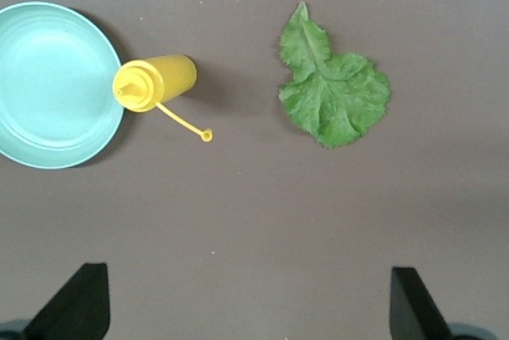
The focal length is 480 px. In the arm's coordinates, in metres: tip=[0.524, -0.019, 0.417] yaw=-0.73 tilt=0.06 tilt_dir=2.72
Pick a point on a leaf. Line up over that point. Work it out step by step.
Leaf: at (336, 99)
Spot straight below the gripper: (291, 106)
Gap right in the image ~ 0.054 m
Gap up in the image ~ 0.008 m
Image right, in the arm's axes = (cos(yaw), sin(yaw)) = (cos(-0.73), sin(-0.73)) = (0.745, -0.667)
Image up, in the arm's axes = (-sin(yaw), cos(yaw)) = (0.667, 0.745)
Move = gap right * image right + gap up * image up = 0.054 * (0.745, -0.667) + 0.008 * (0.667, 0.745) = (0.046, -0.030) m
Goal = tip + move = (0.524, -0.019) + (0.046, -0.030) = (0.570, -0.049) m
Distance to move = sqrt(0.046**2 + (-0.030)**2) = 0.055 m
Lined up to begin with (within 0.02 m)? 0.055 >= 0.02, so no
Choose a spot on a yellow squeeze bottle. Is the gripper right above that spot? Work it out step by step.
Yellow squeeze bottle: at (146, 84)
Spot straight below the gripper: (291, 106)
Gap right in the image ~ -0.124 m
Gap up in the image ~ 0.042 m
Image right, in the arm's axes = (cos(yaw), sin(yaw)) = (cos(-0.73), sin(-0.73)) = (0.745, -0.667)
Image up, in the arm's axes = (-sin(yaw), cos(yaw)) = (0.667, 0.745)
Move = gap right * image right + gap up * image up = -0.124 * (0.745, -0.667) + 0.042 * (0.667, 0.745) = (-0.064, 0.114) m
Goal = tip + move = (0.524, -0.019) + (-0.064, 0.114) = (0.460, 0.095) m
Distance to move = sqrt((-0.064)**2 + 0.114**2) = 0.131 m
Lined up (within 0.02 m)? 0.131 >= 0.02, so no
